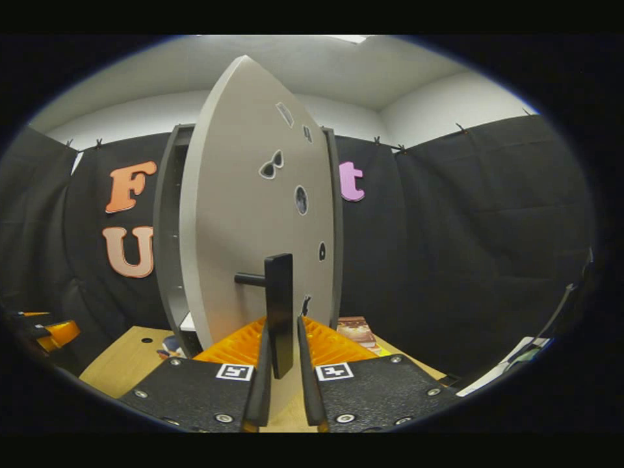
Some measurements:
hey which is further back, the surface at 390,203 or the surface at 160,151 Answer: The surface at 390,203.
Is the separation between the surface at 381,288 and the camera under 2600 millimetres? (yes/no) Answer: Yes.
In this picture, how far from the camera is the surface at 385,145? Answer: 1211 millimetres.
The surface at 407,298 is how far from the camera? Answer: 1132 millimetres.
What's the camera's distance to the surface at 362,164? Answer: 1128 millimetres.
